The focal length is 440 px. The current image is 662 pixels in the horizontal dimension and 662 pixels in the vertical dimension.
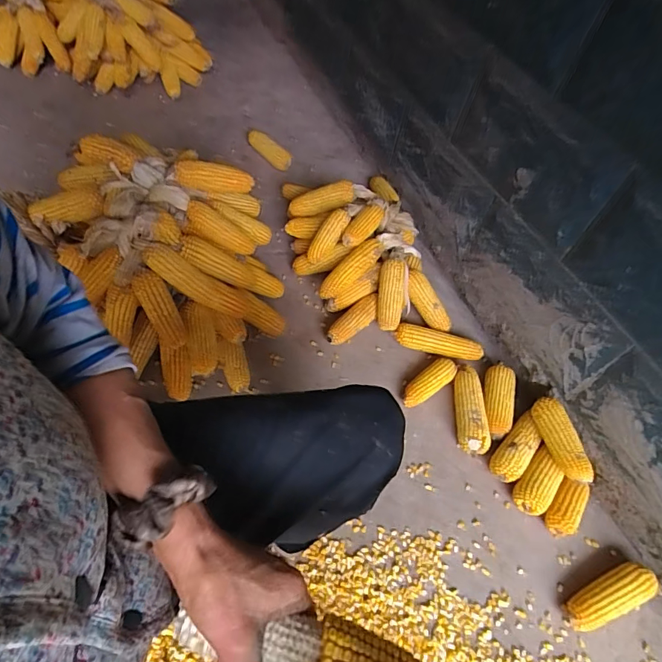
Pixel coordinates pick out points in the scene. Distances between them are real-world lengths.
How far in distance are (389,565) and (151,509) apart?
0.646m

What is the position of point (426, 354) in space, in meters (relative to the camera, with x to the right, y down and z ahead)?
(0.226, 0.056, 1.051)

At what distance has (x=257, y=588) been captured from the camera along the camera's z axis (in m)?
0.278

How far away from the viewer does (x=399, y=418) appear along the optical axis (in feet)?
1.462

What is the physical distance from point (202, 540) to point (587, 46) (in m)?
0.938

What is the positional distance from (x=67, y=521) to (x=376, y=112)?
1431 mm

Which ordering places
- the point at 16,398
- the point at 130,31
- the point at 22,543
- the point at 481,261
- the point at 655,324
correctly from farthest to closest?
the point at 130,31, the point at 481,261, the point at 655,324, the point at 16,398, the point at 22,543

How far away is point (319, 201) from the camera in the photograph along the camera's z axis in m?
1.150

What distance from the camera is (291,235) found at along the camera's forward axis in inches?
45.95

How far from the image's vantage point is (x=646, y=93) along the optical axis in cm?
65.5

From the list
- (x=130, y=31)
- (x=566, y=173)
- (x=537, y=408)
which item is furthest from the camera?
(x=130, y=31)

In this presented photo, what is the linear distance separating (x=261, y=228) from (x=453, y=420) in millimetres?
607

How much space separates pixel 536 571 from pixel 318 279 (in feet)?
2.594

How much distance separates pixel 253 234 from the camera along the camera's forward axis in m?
0.967

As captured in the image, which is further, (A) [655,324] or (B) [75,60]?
(B) [75,60]

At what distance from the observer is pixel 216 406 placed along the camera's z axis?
0.427m

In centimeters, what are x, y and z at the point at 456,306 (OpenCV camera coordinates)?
(32.9, -6.4, 116.7)

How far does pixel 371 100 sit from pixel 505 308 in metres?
0.777

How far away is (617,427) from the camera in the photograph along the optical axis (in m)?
0.801

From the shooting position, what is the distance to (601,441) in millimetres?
841

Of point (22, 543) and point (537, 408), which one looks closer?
point (22, 543)

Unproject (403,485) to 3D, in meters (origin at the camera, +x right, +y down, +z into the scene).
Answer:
(0.145, 0.311, 0.878)

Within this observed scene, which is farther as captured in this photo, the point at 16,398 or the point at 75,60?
the point at 75,60
